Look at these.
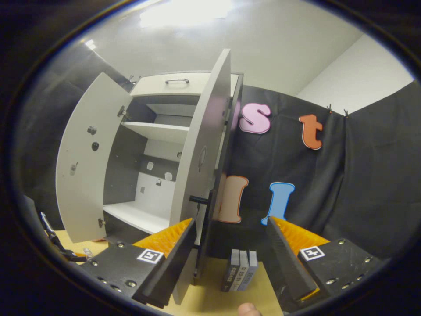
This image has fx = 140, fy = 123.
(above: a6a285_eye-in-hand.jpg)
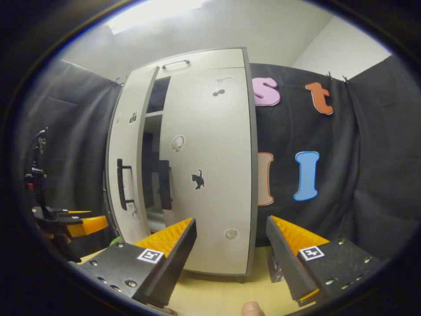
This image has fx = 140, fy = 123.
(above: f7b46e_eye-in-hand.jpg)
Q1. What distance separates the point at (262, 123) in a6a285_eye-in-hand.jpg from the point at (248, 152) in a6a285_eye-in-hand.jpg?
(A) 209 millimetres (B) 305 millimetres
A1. A

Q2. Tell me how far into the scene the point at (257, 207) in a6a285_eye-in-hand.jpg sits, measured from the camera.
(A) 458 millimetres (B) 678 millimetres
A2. B

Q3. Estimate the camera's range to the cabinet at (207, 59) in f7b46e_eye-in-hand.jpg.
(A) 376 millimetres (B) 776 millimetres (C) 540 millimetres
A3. A

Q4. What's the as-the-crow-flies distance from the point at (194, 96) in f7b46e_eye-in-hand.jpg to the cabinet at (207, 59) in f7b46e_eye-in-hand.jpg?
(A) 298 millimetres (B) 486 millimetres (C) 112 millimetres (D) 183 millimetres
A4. D

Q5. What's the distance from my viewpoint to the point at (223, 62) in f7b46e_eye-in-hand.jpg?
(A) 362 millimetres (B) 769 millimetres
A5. A

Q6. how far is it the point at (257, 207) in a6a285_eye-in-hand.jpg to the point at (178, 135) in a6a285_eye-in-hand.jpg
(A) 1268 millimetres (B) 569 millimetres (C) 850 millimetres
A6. B

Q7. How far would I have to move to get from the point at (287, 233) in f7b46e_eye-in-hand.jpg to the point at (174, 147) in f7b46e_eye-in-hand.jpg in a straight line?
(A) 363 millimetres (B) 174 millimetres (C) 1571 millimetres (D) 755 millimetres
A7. A

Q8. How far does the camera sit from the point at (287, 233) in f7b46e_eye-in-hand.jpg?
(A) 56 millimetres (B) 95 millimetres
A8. B

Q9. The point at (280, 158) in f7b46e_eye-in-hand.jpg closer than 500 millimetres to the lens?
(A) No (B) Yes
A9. A

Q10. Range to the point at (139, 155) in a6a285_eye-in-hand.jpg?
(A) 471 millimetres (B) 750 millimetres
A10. B

